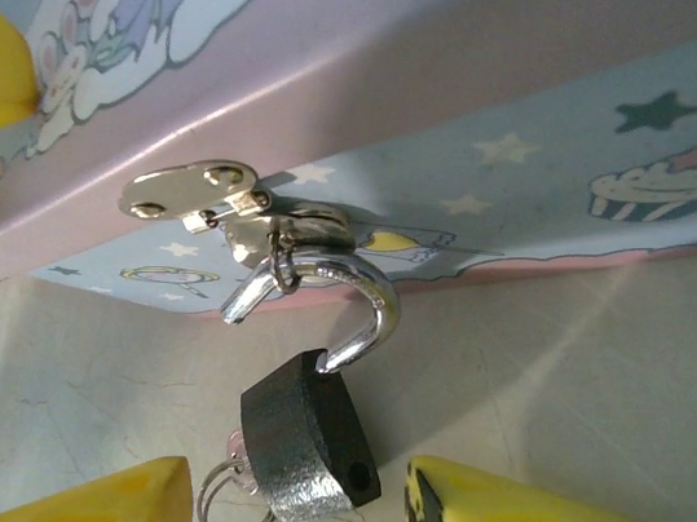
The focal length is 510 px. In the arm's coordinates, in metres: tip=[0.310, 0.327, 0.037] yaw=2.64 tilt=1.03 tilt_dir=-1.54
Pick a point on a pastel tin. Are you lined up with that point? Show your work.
Pastel tin: at (502, 149)
Spot straight below the gripper: (306, 482)
Error right in the picture ≈ 0.051 m
Error up in the picture ≈ 0.034 m
Picture right, in the arm's axes = (cos(yaw), sin(yaw)) = (cos(2.64), sin(2.64)) = (-0.877, 0.481)
Picture up, in the arm's axes = (-sin(yaw), cos(yaw)) = (-0.481, -0.877)
Move = error right × picture right + error up × picture up = 0.051 × (-0.877, 0.481) + 0.034 × (-0.481, -0.877) = (-0.061, -0.005) m
New position = tip + move = (0.310, 0.327) + (-0.061, -0.005) = (0.249, 0.322) m
Distance to move = √((-0.061)² + (-0.005)²) = 0.061 m
Lined up (within 0.02 m)? 0.061 ≥ 0.02, so no
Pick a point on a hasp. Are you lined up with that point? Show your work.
Hasp: at (193, 193)
Spot straight below the gripper: (306, 482)
Error right in the picture ≈ 0.016 m, after correcting for the viewing angle (in raw pixels, the point is left of the landing spot)
Error up in the picture ≈ 0.035 m
Picture right, in the arm's axes = (cos(yaw), sin(yaw)) = (cos(2.64), sin(2.64)) = (-0.877, 0.481)
Picture up, in the arm's axes = (-sin(yaw), cos(yaw)) = (-0.481, -0.877)
Move = error right × picture right + error up × picture up = 0.016 × (-0.877, 0.481) + 0.035 × (-0.481, -0.877) = (-0.031, -0.023) m
New position = tip + move = (0.310, 0.327) + (-0.031, -0.023) = (0.279, 0.304) m
Distance to move = √((-0.031)² + (-0.023)²) = 0.039 m
Lined up (within 0.02 m)? 0.039 ≥ 0.02, so no
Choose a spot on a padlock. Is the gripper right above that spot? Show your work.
Padlock: at (301, 437)
Spot straight below the gripper: (306, 482)
Error right in the picture ≈ 0.000 m
Error up in the picture ≈ 0.008 m
Picture right, in the arm's axes = (cos(yaw), sin(yaw)) = (cos(2.64), sin(2.64)) = (-0.877, 0.481)
Picture up, in the arm's axes = (-sin(yaw), cos(yaw)) = (-0.481, -0.877)
Move = error right × picture right + error up × picture up = 0.000 × (-0.877, 0.481) + 0.008 × (-0.481, -0.877) = (-0.004, -0.007) m
New position = tip + move = (0.310, 0.327) + (-0.004, -0.007) = (0.306, 0.320) m
Distance to move = √((-0.004)² + (-0.007)²) = 0.008 m
Lined up (within 0.02 m)? 0.008 < 0.02, so yes
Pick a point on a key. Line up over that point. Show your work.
Key: at (232, 448)
Spot straight below the gripper: (306, 482)
Error right in the picture ≈ -0.042 m
Error up in the picture ≈ 0.009 m
Picture right, in the arm's axes = (cos(yaw), sin(yaw)) = (cos(2.64), sin(2.64)) = (-0.877, 0.481)
Picture up, in the arm's axes = (-sin(yaw), cos(yaw)) = (-0.481, -0.877)
Move = error right × picture right + error up × picture up = -0.042 × (-0.877, 0.481) + 0.009 × (-0.481, -0.877) = (0.033, -0.028) m
New position = tip + move = (0.310, 0.327) + (0.033, -0.028) = (0.343, 0.299) m
Distance to move = √(0.033² + (-0.028)²) = 0.043 m
Lined up before the move (within 0.02 m)? 0.043 ≥ 0.02, so no
